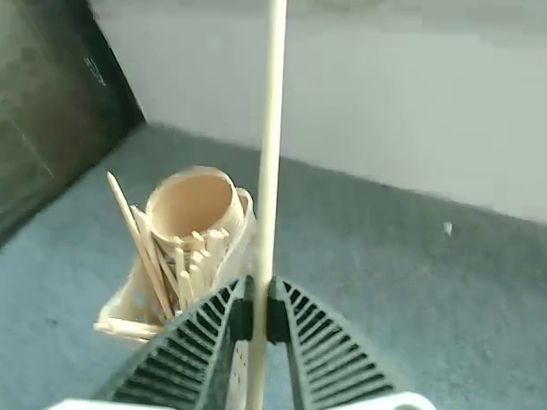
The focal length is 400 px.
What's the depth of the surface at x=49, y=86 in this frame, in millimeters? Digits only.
627

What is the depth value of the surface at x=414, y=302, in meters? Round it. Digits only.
0.43

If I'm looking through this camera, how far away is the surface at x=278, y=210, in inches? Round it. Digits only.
22

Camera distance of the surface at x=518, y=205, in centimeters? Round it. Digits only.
46

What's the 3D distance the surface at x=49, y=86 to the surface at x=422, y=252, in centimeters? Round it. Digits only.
59

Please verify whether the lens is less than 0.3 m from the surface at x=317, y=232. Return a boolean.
False

